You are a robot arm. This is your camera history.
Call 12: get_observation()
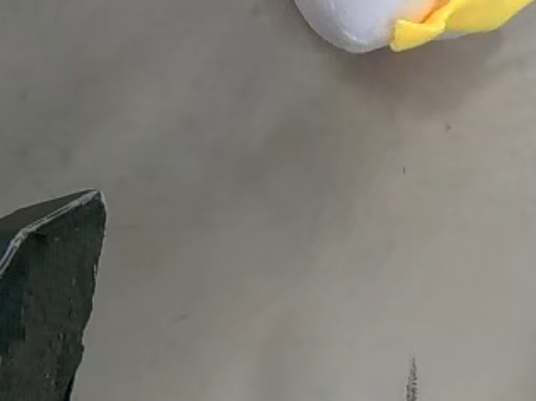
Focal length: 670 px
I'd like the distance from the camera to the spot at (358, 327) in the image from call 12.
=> 18.9 cm
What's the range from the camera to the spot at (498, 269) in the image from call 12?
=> 19.9 cm
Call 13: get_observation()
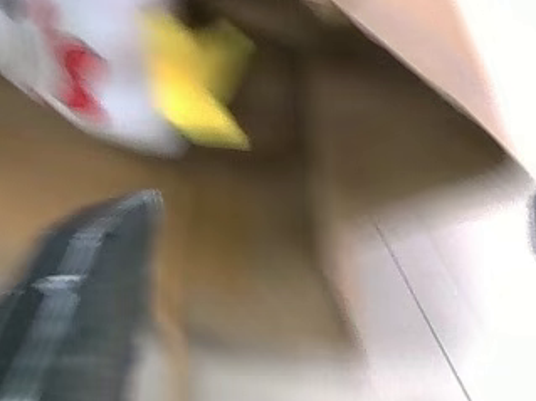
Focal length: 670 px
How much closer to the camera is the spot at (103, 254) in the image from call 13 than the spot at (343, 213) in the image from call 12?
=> 12.6 cm
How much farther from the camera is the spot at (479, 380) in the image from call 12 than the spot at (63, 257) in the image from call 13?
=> 10.9 cm
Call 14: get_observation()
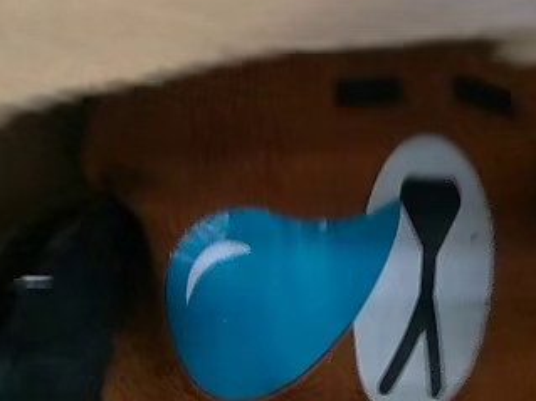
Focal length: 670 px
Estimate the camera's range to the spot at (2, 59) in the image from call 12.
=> 21.2 cm
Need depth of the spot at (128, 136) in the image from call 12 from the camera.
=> 20.6 cm
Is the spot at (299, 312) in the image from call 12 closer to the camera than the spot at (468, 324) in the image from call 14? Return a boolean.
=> False
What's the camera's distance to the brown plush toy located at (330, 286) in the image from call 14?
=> 8.9 cm
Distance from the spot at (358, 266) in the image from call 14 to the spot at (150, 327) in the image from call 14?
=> 2.9 cm
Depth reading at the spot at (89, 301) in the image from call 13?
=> 7.2 cm
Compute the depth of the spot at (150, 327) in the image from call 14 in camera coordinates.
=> 9.3 cm
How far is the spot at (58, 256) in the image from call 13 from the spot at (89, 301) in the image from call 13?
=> 0.8 cm
